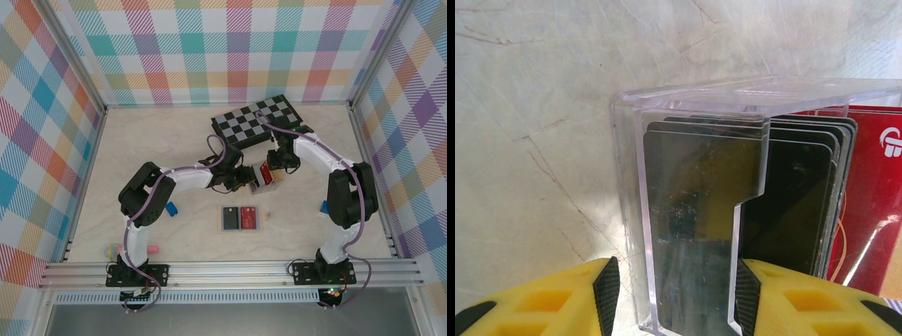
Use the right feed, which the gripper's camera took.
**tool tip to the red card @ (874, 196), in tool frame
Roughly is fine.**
Right 8cm, up 2cm, forward 2cm

